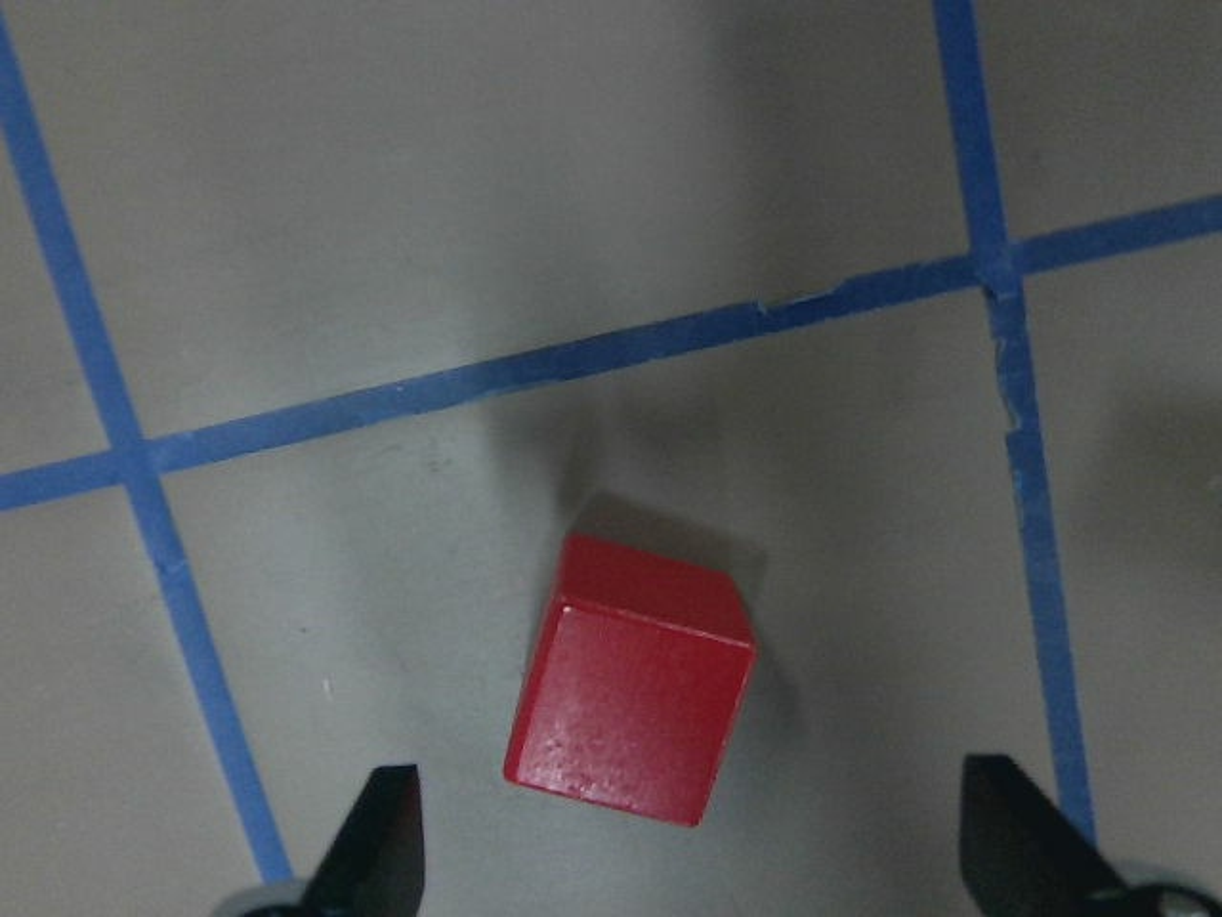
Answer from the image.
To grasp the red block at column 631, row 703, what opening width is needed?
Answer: About 2.0 inches.
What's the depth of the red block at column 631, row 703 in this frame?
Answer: The camera is 8.3 inches from the red block at column 631, row 703.
